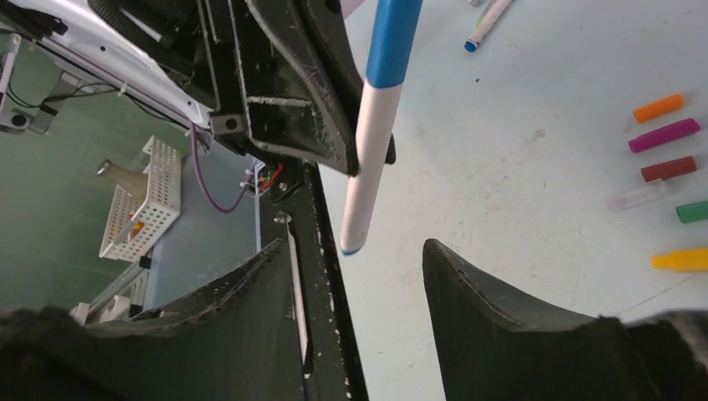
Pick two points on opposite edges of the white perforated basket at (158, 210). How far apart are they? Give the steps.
True size ~ 32.7 cm
Opposite edges: (132, 262), (162, 142)
Size in the image = sqrt((162 - 132)**2 + (262 - 142)**2) = 124 px
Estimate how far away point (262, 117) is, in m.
0.182
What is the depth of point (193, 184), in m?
0.873
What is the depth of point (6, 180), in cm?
127.8
